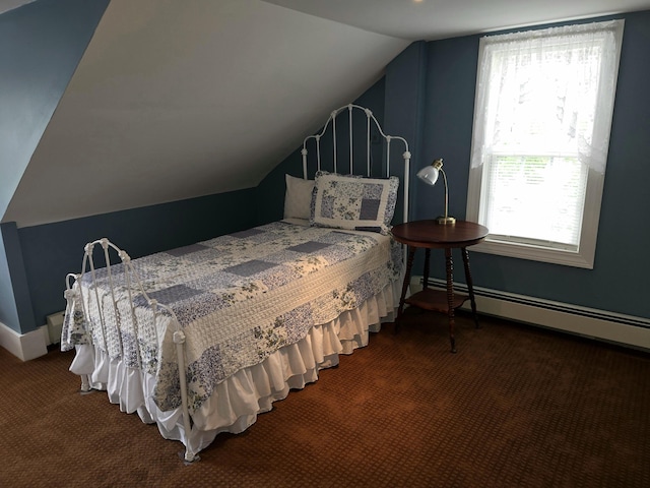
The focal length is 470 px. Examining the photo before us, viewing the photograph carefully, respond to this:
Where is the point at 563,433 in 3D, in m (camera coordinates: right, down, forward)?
(1.13, 0.90, 2.23)

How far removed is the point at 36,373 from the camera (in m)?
2.83

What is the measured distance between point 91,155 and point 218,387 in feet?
4.84

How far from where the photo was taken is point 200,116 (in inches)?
111

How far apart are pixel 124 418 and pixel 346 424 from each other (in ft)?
3.70

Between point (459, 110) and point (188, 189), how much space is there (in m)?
2.12

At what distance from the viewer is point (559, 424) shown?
230cm

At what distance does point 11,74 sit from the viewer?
235 cm

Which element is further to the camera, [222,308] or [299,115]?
[299,115]

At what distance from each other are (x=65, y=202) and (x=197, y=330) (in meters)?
1.51

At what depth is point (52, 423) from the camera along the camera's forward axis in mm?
2373

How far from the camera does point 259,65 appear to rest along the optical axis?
265 cm

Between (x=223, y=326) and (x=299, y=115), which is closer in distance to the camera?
(x=223, y=326)

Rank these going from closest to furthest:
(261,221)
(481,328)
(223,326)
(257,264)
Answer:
(223,326) < (257,264) < (481,328) < (261,221)

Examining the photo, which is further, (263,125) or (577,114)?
(263,125)

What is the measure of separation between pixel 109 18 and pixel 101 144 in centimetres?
92

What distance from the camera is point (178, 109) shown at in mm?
2639

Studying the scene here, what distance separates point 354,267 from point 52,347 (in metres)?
2.07

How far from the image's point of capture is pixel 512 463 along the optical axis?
6.72 ft

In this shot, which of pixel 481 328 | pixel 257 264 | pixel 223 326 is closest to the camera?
pixel 223 326

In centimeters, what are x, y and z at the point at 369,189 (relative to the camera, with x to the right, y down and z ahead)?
(31, -39, 337)

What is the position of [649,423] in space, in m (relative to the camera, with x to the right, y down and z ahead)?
(1.57, 0.87, 2.28)

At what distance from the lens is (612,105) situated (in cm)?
273
